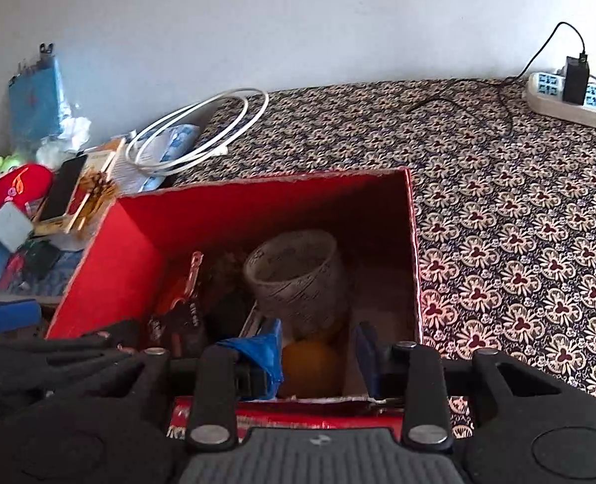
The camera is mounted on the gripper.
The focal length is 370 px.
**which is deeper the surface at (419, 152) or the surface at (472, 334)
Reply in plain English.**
The more distant is the surface at (419, 152).

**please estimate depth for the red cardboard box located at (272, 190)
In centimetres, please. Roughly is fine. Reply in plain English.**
Roughly 32 centimeters from the viewpoint.

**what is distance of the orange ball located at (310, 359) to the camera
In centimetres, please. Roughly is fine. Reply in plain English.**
It's about 28 centimeters away.

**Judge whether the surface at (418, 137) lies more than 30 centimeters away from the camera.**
yep

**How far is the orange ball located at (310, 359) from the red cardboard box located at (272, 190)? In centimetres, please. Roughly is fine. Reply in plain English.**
Just about 14 centimeters.

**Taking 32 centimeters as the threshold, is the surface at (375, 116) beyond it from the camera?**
yep

